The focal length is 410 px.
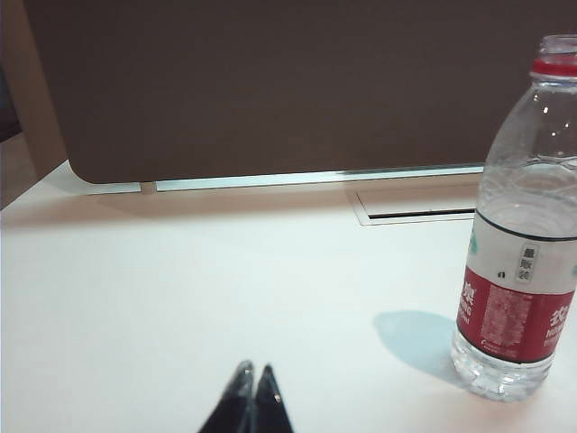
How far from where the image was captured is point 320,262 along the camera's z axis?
0.443 meters

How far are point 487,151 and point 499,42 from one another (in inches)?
6.27

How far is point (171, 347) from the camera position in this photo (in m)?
0.336

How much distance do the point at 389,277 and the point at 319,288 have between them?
0.239 ft

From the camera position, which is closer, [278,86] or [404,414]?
[404,414]

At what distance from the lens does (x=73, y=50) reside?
0.525 m

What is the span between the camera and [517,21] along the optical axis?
0.542m

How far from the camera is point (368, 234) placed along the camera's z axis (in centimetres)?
49.6

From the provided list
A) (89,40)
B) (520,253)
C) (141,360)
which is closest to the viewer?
(520,253)

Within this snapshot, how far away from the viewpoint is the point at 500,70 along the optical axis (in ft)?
1.888

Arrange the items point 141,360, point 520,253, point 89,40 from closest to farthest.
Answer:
point 520,253 → point 141,360 → point 89,40

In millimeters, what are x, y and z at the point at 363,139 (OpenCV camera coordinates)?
(102, -118, 615)

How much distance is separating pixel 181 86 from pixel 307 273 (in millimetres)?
318

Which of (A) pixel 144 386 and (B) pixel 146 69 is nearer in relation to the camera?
(A) pixel 144 386

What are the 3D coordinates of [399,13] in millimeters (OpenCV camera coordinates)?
(133, -261, 528)

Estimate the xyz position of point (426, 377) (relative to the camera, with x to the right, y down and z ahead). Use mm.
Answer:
(95, 117, 300)

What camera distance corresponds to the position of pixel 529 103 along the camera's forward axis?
0.210 metres

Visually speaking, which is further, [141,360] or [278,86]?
[278,86]

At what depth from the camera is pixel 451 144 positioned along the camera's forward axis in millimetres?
630

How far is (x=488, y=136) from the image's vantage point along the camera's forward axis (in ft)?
2.057

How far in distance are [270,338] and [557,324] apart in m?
0.205

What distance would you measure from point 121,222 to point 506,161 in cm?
47.8

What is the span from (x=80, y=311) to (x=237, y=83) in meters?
0.345
